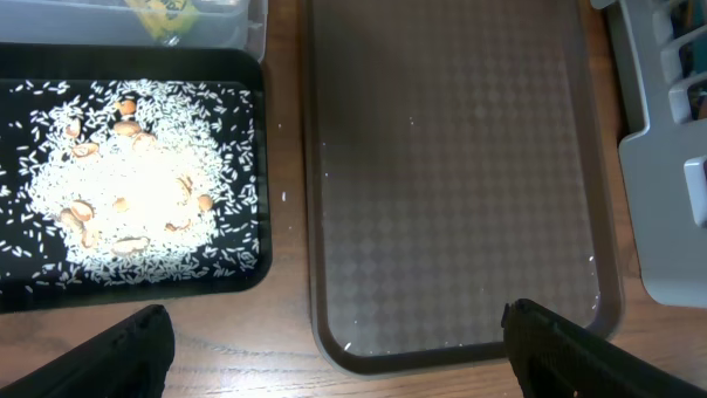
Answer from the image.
Side offset from my fingertips to the rice-strewn black tray at (19,80)? Reply in plain English.

Something like 24.9 cm left.

Gripper-frame vertical error to the rice-strewn black tray at (19,80)? Reply in plain English.

A correction of 1.8 cm up.

What is the distance between the camera and the rice-strewn black tray at (19,80)? Reply in plain English.

29.6 cm or so.

